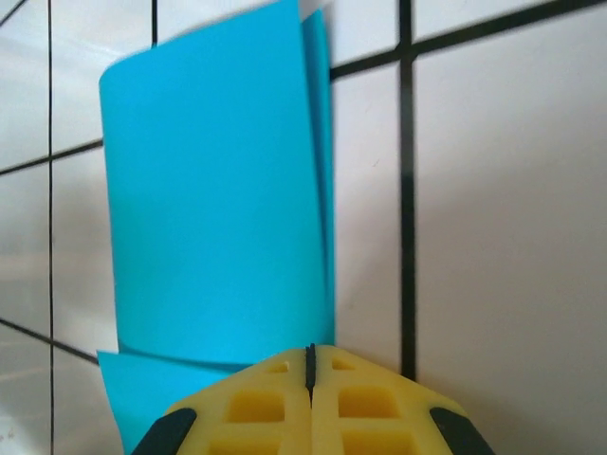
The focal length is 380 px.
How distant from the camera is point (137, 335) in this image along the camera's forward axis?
148mm

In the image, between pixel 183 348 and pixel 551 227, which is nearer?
pixel 551 227

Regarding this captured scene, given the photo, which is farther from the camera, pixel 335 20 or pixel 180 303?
pixel 180 303

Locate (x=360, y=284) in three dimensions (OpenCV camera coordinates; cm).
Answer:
(1.4, 1.3, 9.2)

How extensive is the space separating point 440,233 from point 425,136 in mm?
22

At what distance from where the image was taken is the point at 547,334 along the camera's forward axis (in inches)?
2.71

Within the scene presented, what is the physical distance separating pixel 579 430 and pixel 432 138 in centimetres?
6.1

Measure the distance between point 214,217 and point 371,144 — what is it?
0.182ft

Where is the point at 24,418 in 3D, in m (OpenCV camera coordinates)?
(-0.170, 0.114, 0.227)

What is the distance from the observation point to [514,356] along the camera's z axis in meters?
0.072

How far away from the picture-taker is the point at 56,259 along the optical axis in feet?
0.648

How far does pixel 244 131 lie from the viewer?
111 mm

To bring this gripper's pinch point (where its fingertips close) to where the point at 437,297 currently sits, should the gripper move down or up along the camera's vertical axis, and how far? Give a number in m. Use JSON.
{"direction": "up", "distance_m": 0.020}

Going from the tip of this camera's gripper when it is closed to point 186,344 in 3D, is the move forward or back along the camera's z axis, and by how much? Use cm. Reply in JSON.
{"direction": "forward", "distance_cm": 3.6}

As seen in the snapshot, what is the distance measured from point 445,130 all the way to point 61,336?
0.210 metres

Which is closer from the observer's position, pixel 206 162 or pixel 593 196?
pixel 593 196

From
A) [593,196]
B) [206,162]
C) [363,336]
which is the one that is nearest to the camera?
[593,196]

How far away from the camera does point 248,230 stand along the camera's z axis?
110 millimetres

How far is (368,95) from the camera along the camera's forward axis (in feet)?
0.296

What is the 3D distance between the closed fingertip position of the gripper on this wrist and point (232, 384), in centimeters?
2.7

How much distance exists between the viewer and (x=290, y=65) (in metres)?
0.101

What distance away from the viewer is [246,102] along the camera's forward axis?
110 mm

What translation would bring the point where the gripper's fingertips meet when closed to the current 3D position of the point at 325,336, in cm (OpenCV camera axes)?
(0.4, -0.7, 0.3)

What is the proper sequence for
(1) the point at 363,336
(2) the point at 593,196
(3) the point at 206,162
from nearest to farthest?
(2) the point at 593,196
(1) the point at 363,336
(3) the point at 206,162

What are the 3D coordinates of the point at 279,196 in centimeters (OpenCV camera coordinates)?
(-0.7, -1.0, 10.4)

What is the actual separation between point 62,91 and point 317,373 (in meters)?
0.201

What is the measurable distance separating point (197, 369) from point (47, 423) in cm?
14.6
